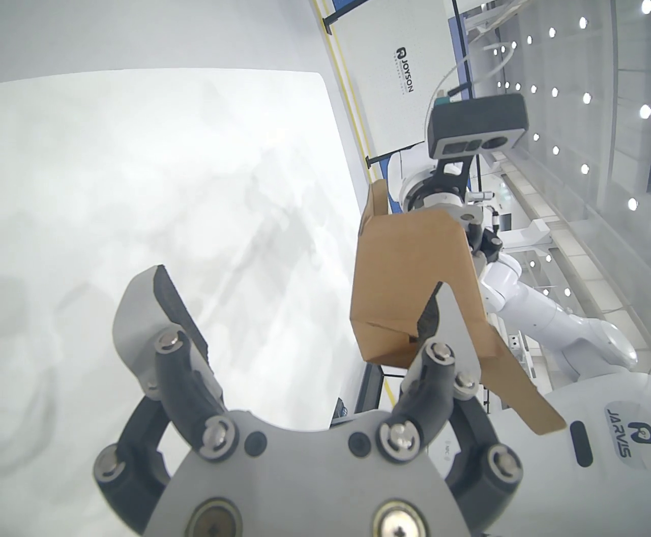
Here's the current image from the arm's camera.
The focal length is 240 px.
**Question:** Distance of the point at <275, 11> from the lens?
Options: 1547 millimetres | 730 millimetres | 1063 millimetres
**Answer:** 1547 millimetres

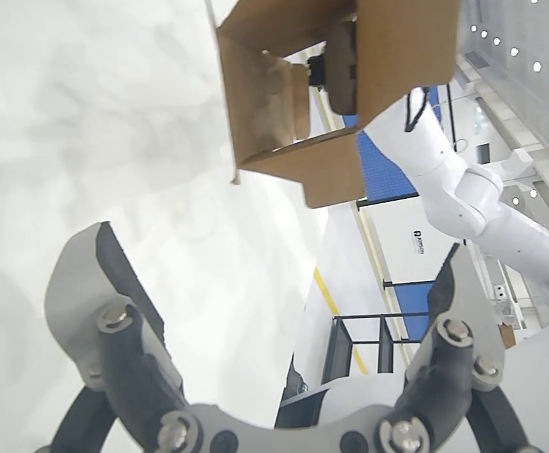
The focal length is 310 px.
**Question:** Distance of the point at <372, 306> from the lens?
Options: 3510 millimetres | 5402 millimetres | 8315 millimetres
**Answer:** 3510 millimetres

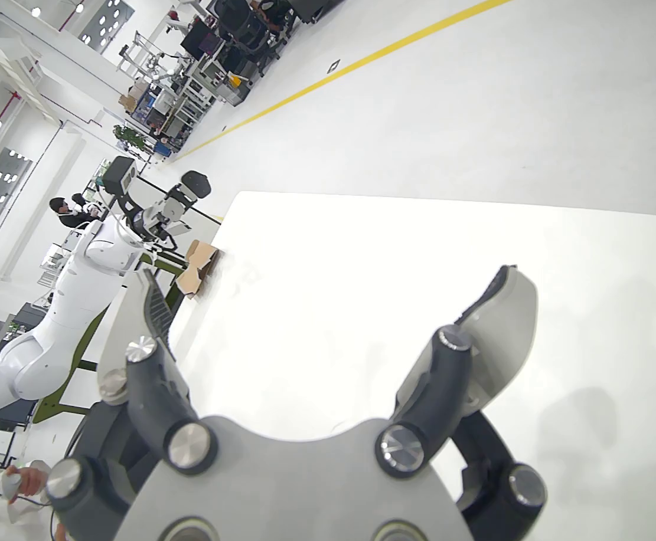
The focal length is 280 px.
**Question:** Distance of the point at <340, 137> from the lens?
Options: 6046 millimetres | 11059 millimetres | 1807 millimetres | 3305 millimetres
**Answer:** 1807 millimetres

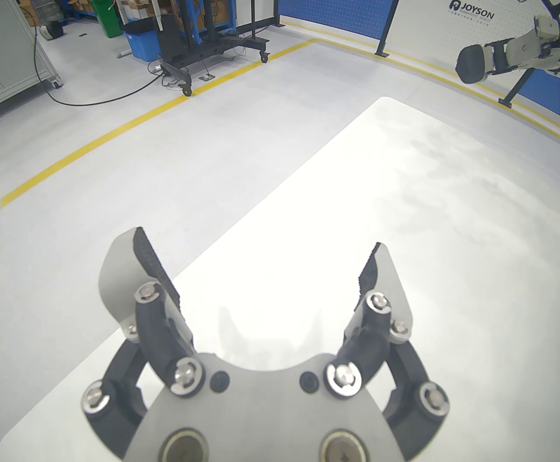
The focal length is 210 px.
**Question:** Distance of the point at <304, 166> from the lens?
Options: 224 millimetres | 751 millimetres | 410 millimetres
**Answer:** 410 millimetres

